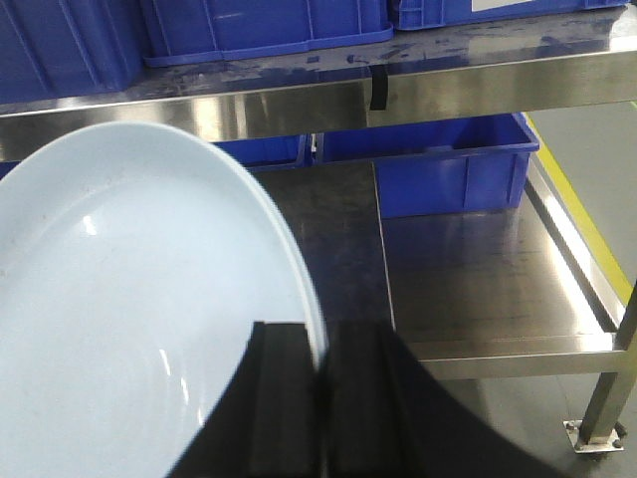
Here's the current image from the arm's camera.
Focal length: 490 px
<question>what depth is the spot at <402, 283> at</question>
<answer>~1058 millimeters.</answer>
<question>how far away is the spot at <402, 283> from the steel shelf at pixel <478, 84></question>
<answer>~579 millimeters.</answer>
<question>how far is it the spot at <14, 122> to the spot at <183, 45></question>
<answer>~240 millimeters.</answer>
<question>depth from camera for the steel shelf at pixel <478, 84></question>
<answer>~549 millimeters.</answer>
<question>Estimate how far the spot at <483, 286> lies from the spot at <144, 187> in the physical scene.</question>
<answer>~939 millimeters.</answer>
